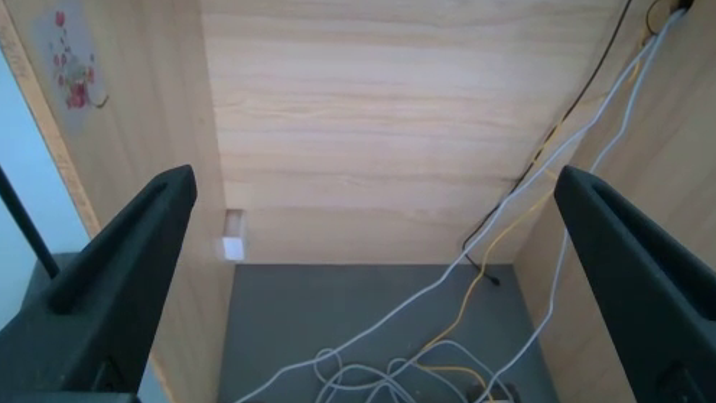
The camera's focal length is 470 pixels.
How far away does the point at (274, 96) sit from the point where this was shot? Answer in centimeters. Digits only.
83.3
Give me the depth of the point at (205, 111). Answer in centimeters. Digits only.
76.6
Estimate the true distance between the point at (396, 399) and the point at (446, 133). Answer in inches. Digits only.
21.4
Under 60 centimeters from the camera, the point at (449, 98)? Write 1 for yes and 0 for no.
0
